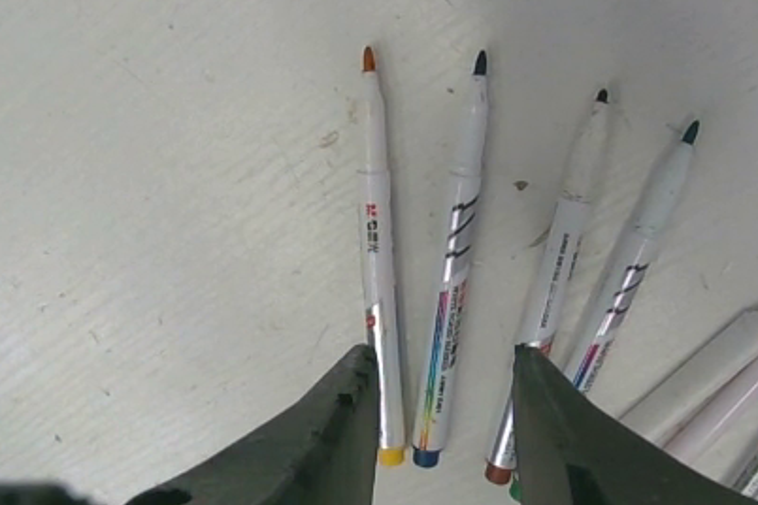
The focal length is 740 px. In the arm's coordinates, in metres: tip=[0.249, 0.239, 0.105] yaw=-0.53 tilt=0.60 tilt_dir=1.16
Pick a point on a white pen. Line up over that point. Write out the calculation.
White pen: pixel (432, 428)
Spot straight below the gripper: (470, 258)
Error right in the picture: about -0.013 m
Error up in the picture: about -0.060 m
Picture right, in the arm's axes = (cos(yaw), sin(yaw)) = (cos(-0.53), sin(-0.53)) = (0.863, -0.506)
Picture up, in the arm's axes = (-sin(yaw), cos(yaw)) = (0.506, 0.863)
Move = error right * picture right + error up * picture up = -0.013 * (0.863, -0.506) + (-0.060) * (0.506, 0.863) = (-0.042, -0.045) m
New position = tip + move = (0.249, 0.239) + (-0.042, -0.045) = (0.207, 0.194) m
Length of the move = sqrt((-0.042)^2 + (-0.045)^2) = 0.062 m
Lined up before moving (within 0.02 m)? 0.062 >= 0.02, so no
